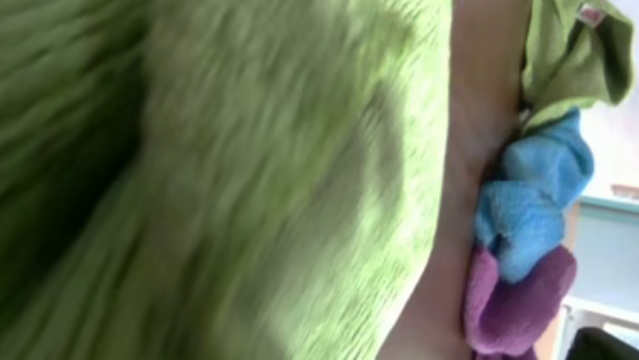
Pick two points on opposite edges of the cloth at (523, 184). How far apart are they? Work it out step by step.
True span ≈ 5.7 cm
Opposite edges: (500, 171), (564, 208)
Span in the image = √((564 - 500)² + (208 - 171)²) = 74 px
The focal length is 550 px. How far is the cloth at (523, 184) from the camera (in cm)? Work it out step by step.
Depth = focal length · true span / span in the image = 550 · 5.7 / 74 = 42.4 cm
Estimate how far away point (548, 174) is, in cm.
49.7
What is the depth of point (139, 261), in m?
0.067
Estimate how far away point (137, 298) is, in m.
0.066
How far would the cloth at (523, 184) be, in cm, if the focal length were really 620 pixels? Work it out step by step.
Depth = focal length · true span / span in the image = 620 · 5.7 / 74 = 47.8 cm
